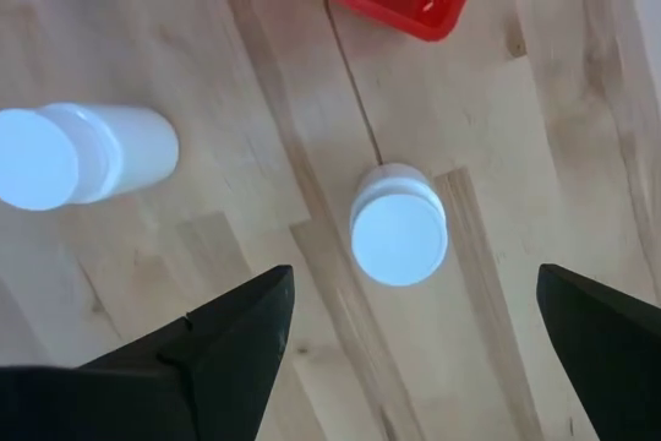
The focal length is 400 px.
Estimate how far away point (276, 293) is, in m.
0.090
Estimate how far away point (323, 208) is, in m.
0.214
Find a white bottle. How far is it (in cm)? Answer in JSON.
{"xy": [85, 152], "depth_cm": 14.2}
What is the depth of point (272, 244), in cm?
21.8
